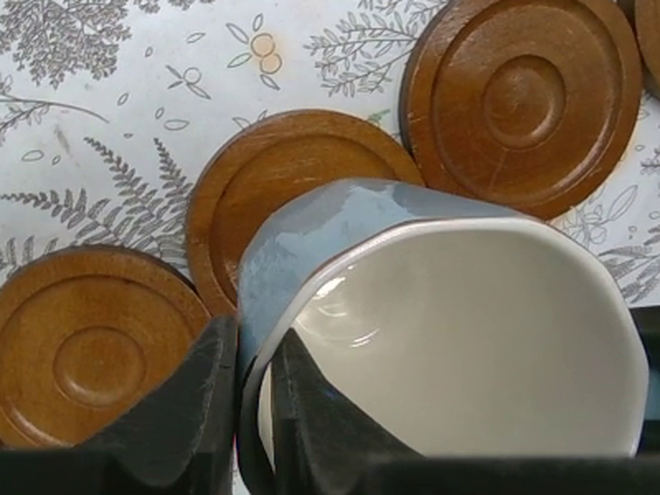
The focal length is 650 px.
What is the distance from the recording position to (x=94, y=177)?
0.262 metres

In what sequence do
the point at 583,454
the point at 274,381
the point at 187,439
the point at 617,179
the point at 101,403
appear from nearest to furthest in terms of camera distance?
the point at 187,439 < the point at 274,381 < the point at 583,454 < the point at 101,403 < the point at 617,179

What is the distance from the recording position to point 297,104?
0.276 m

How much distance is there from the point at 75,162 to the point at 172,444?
0.211 metres

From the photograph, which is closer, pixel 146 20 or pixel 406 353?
pixel 406 353

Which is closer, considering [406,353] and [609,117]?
[406,353]

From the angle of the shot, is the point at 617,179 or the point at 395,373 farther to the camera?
the point at 617,179

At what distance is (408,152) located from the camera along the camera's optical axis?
0.291 metres

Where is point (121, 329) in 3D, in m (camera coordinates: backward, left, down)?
(-0.276, 0.092, 0.036)

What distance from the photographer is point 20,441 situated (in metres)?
0.275

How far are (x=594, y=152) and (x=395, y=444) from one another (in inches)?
10.30

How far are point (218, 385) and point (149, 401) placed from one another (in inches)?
0.47

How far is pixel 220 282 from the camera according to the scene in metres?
0.280

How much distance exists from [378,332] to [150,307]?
124 mm

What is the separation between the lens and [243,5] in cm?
25.9

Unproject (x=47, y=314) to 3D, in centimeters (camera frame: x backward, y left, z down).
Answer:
(-26.4, 12.0, 2.8)

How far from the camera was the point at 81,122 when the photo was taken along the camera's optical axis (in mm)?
255

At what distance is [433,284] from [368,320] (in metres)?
0.023

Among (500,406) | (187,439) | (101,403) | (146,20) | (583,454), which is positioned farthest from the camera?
(101,403)

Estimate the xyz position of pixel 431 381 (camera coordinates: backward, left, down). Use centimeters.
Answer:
(-18.5, -2.8, 3.8)

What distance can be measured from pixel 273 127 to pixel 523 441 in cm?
15.8

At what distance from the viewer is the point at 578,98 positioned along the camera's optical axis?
0.299m

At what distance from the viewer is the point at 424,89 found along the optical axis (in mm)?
278
